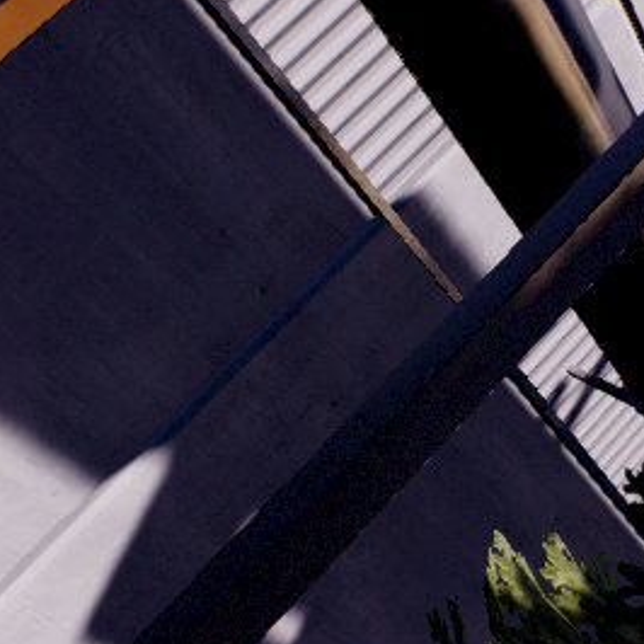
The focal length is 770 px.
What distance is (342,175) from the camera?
565 cm

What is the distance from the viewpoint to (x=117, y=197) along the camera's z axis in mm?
5285

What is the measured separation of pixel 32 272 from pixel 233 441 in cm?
162

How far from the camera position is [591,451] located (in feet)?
23.4

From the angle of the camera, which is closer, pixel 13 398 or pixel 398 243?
pixel 13 398

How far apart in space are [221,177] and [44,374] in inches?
65.6

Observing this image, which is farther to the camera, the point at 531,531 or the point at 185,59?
the point at 531,531

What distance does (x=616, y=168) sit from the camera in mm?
2140

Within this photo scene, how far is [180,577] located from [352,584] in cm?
152

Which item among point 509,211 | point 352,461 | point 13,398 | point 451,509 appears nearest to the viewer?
point 352,461

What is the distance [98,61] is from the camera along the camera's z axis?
16.7 feet

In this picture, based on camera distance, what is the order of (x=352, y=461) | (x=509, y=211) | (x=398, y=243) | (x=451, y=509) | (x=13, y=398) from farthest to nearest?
(x=451, y=509), (x=398, y=243), (x=13, y=398), (x=509, y=211), (x=352, y=461)

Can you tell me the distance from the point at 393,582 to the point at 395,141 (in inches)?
146

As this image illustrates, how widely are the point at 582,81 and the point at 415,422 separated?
3.06 meters

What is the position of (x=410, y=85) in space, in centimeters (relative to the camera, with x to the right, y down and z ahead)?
(68, -165, 570)

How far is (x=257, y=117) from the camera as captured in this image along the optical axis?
5.43m

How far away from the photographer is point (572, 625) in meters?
3.71

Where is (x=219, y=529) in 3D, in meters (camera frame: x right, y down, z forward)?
(-0.69, 1.52, 5.80)

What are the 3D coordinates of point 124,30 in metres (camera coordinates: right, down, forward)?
(-1.06, -1.65, 5.09)

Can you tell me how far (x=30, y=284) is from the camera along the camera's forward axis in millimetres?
5250

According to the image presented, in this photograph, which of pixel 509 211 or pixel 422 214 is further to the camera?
pixel 422 214

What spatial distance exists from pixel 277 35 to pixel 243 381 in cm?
226

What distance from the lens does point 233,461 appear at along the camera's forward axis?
18.7 feet
